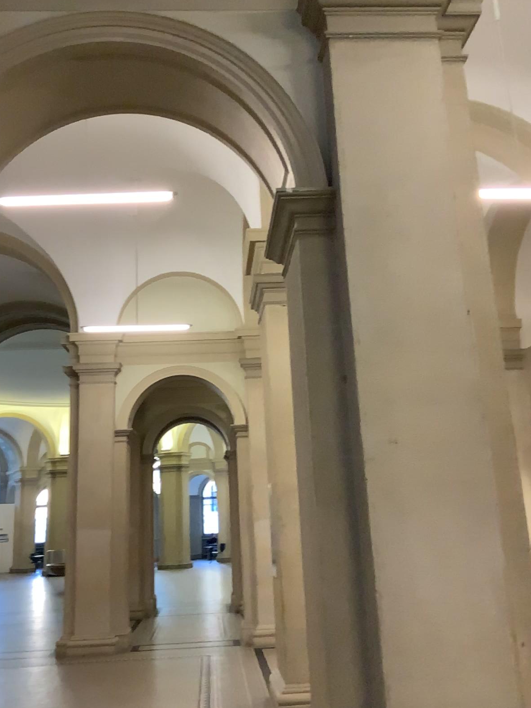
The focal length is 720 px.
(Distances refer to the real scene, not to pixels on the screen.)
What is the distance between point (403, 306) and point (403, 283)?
0.11 meters

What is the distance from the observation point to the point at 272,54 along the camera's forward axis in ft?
11.7

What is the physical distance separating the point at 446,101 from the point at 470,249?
0.72 m

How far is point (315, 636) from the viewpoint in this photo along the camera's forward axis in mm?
3119

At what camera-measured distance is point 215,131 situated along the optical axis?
13.1ft

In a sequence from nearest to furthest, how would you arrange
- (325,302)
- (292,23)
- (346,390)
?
(346,390), (325,302), (292,23)

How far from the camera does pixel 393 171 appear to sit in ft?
10.6

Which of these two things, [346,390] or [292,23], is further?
[292,23]

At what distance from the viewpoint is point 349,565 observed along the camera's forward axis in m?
3.00

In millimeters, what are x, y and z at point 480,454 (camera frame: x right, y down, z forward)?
(880, 410, 2967)

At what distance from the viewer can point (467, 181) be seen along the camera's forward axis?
11.2 ft

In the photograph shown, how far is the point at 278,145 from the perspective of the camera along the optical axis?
3447 millimetres

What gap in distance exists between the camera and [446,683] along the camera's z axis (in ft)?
9.06

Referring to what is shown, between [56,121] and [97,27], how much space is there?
688 mm

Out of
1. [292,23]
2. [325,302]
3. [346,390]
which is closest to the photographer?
[346,390]

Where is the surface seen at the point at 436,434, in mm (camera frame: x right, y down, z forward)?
(704, 329, 2973)

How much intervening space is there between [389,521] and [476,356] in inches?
31.3

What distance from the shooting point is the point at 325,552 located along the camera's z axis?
310 centimetres

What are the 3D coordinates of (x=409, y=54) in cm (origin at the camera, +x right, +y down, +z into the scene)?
(69, -143, 338)

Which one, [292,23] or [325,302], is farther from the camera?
[292,23]

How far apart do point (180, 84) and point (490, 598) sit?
288 centimetres

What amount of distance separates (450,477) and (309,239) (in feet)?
4.06
